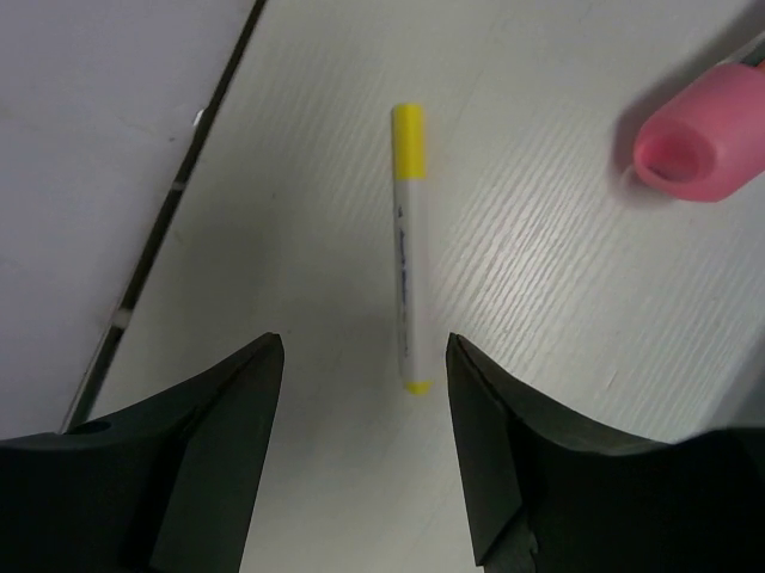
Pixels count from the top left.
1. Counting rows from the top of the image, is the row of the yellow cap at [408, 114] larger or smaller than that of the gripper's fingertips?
Smaller.
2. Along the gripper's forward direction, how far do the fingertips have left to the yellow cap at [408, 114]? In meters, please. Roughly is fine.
0.10 m forward.
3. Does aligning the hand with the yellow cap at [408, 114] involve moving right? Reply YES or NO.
YES
